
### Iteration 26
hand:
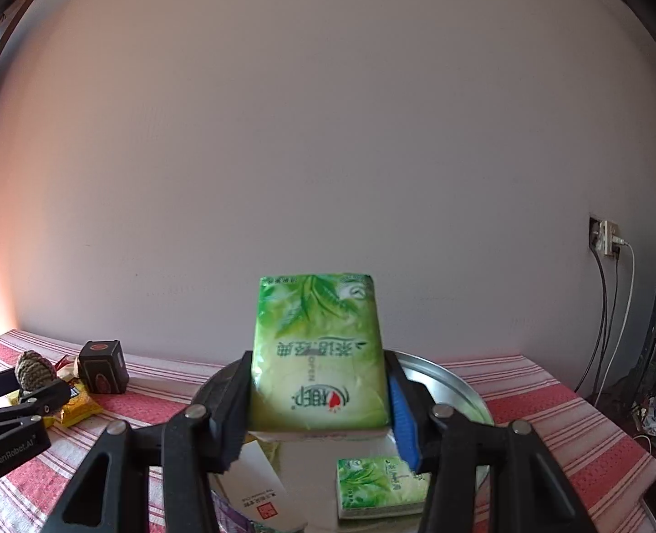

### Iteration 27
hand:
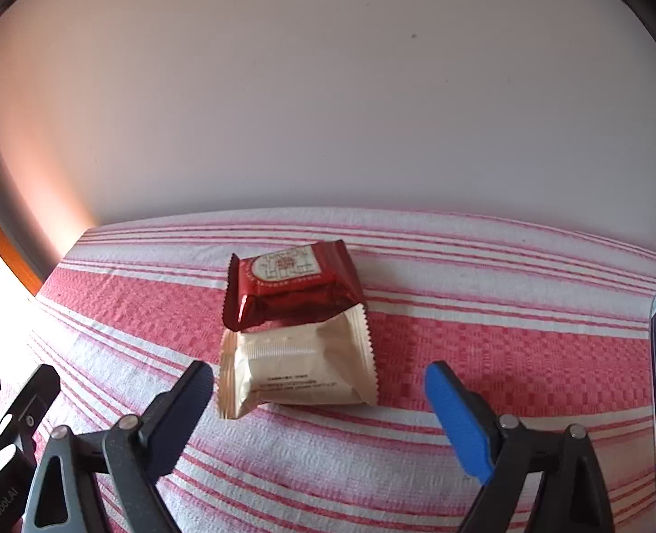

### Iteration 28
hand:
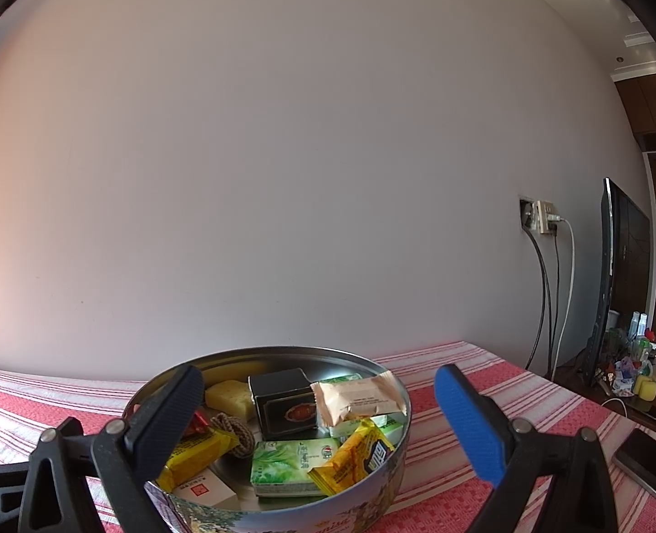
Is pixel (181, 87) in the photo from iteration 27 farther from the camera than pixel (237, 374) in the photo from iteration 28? No.
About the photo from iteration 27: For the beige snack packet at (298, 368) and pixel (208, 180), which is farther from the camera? Pixel (208, 180).
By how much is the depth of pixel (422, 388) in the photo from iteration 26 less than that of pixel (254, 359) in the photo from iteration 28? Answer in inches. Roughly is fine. 10 inches.
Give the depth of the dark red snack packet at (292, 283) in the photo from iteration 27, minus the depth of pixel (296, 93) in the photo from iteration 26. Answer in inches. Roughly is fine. -8 inches.
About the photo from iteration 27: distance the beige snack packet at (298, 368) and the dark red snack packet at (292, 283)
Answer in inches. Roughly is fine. ~2 inches.
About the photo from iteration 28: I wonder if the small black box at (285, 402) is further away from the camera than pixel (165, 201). No.
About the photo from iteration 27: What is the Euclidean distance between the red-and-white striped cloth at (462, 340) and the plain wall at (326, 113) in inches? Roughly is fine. ~7 inches.
